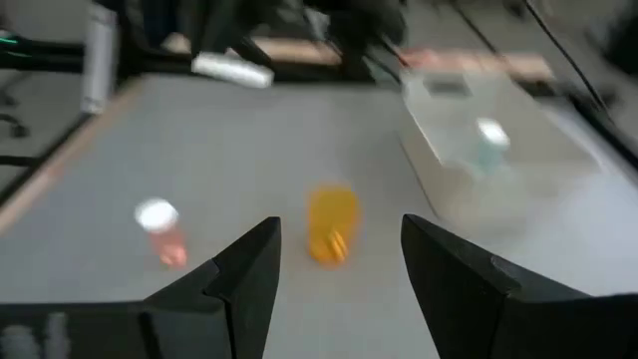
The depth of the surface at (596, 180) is 39.3 cm.
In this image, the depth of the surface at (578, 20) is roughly 319.3 cm.
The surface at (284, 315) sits 26.0 cm from the camera.
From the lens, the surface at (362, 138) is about 43.8 cm away.
